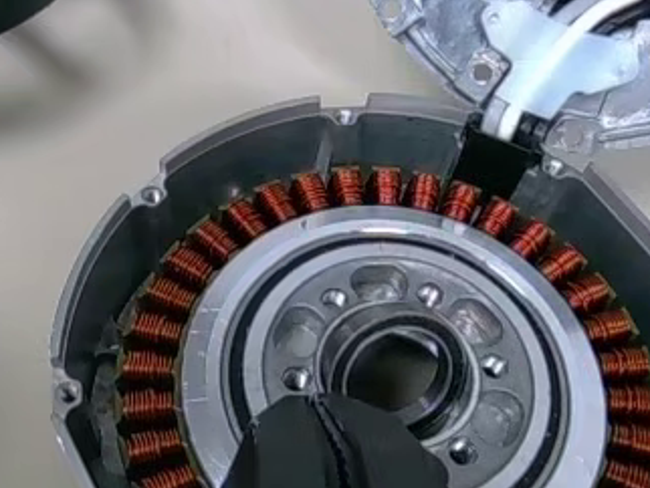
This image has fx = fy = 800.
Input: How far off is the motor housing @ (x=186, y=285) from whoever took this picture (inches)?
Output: 4.6 in
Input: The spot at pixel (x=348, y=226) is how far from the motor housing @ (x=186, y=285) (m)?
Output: 0.026 m
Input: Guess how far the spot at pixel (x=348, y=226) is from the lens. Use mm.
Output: 124 mm
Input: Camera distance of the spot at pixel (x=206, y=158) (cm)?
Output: 12.3 cm
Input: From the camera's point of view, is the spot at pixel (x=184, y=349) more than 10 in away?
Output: no
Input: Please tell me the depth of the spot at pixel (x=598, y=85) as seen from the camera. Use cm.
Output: 12.7 cm
